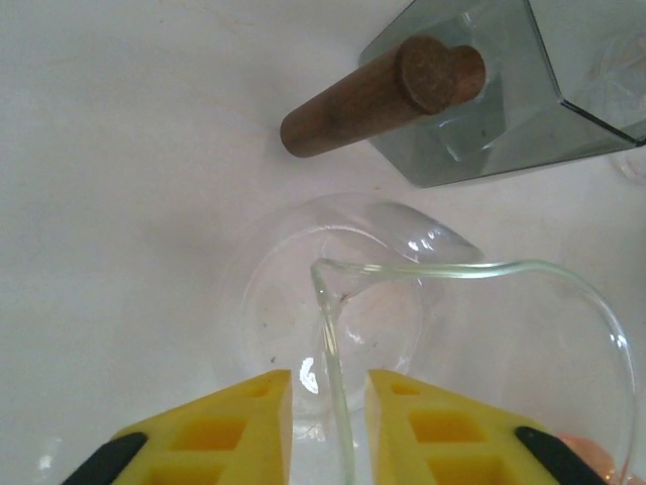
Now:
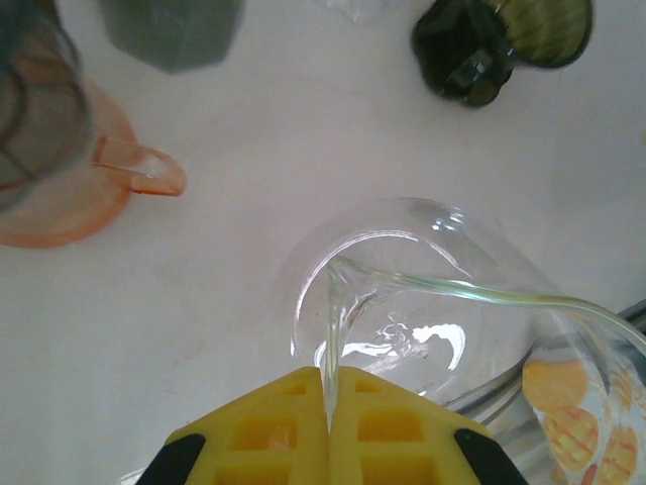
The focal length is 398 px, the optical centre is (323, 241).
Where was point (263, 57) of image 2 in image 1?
[514, 191]
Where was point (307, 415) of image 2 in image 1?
on the gripper
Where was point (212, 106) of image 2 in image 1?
[441, 237]
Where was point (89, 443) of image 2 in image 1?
out of view
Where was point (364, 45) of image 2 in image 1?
[618, 209]
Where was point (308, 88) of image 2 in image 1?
[546, 244]
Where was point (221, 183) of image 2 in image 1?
[418, 339]
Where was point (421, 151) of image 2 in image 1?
[631, 354]
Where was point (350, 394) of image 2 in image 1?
on the gripper
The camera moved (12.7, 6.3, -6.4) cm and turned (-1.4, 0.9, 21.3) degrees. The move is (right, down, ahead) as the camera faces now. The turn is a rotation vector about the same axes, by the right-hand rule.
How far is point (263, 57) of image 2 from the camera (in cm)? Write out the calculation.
In image 1: (514, 191)
Lens distortion: small
Corrected for the turn = (514, 191) rotated by (1.4, -0.9, -21.3) degrees = (475, 117)
Shift in x = 475 - 263 = 212 px
Pixels from centre = 475 - 323 = 152 px
Depth = (focal length · move right - pixels from centre · move ahead) / shift = (398 · 12.7 - 152 · (-6.4)) / 212 = (5054.6 - (-972.8)) / 212 = 6027.4 / 212 = 28.4 cm
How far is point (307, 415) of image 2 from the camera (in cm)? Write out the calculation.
In image 1: it moves with the camera, so can't triangulate
Estimated depth ≈ 7.0 cm
